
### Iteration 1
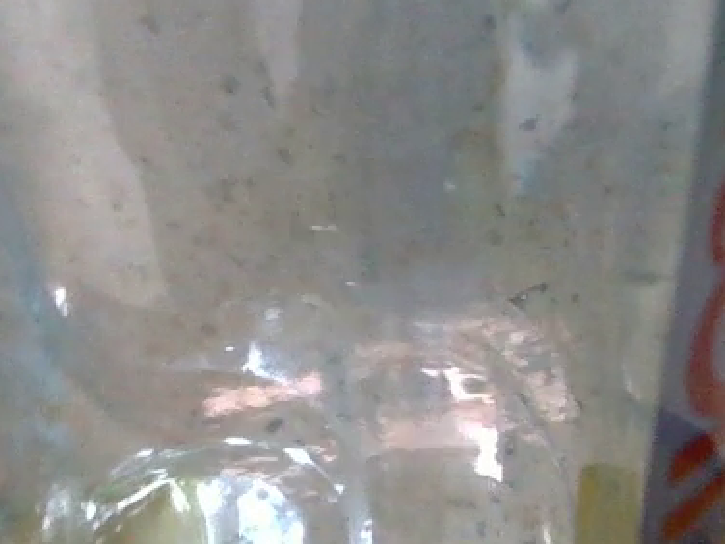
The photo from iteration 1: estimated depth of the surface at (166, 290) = 11.4 centimeters.

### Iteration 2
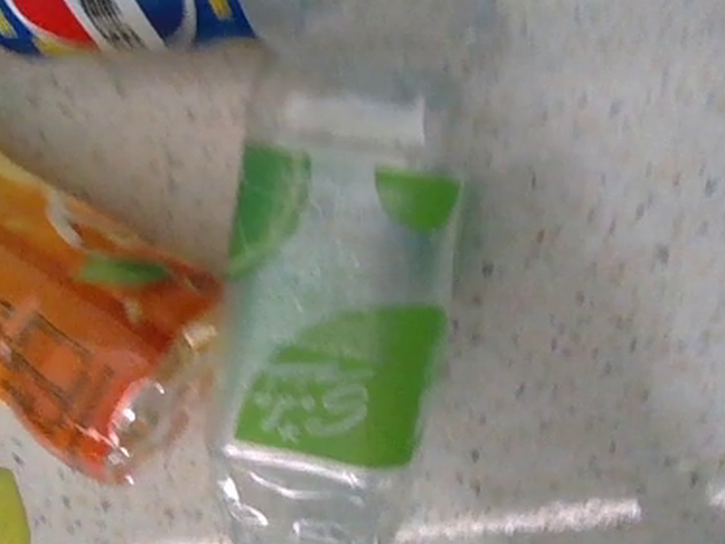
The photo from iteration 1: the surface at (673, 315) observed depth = 9.8 centimeters.
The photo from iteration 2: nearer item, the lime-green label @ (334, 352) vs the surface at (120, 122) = The lime-green label @ (334, 352).
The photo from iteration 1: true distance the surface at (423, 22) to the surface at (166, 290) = 5.4 centimeters.
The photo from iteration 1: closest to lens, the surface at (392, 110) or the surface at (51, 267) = The surface at (392, 110).
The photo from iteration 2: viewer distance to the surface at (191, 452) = 25.3 centimeters.
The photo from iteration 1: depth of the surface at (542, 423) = 11.0 centimeters.
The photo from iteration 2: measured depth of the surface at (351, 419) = 18.1 centimeters.
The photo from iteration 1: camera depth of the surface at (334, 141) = 9.9 centimeters.
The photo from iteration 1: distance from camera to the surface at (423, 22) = 9.0 centimeters.
